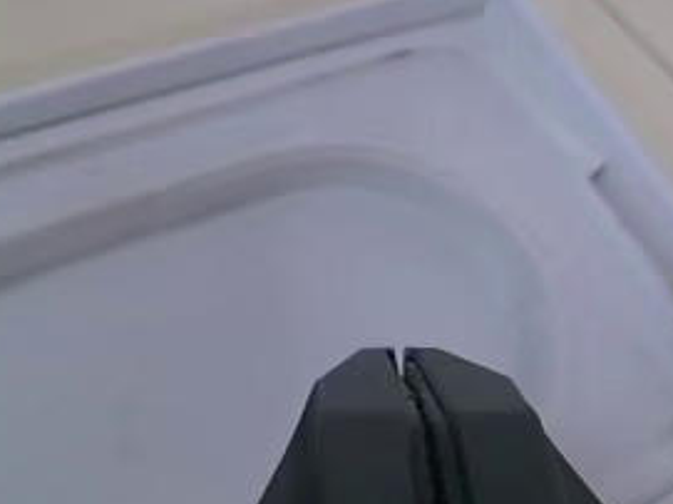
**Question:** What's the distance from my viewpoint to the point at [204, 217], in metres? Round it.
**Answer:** ~0.15 metres

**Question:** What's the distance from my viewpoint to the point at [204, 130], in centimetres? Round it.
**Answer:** ~16 centimetres

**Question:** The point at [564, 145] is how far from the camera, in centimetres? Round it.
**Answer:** ~19 centimetres

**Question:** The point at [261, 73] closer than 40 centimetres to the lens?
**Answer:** yes

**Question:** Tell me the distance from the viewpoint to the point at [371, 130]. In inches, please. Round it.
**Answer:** ~7 inches

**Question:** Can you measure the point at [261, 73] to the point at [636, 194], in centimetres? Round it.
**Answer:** ~7 centimetres

